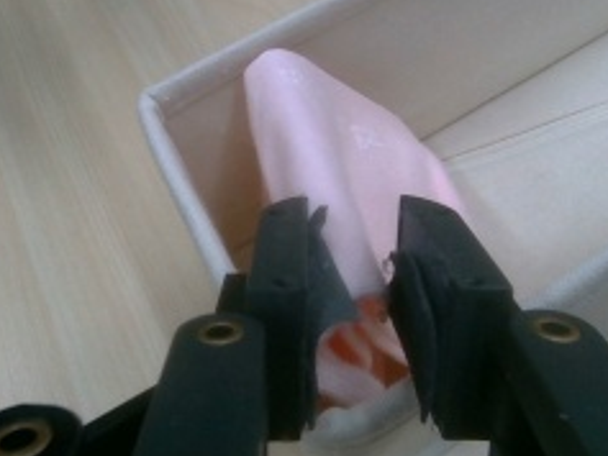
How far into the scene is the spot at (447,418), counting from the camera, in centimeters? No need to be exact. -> 8 cm
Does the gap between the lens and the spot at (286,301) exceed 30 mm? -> yes
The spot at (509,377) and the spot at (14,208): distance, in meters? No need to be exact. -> 0.25 m
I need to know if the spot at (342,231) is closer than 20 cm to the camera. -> yes
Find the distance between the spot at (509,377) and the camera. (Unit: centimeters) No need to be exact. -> 7 cm
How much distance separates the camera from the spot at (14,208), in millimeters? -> 255 mm
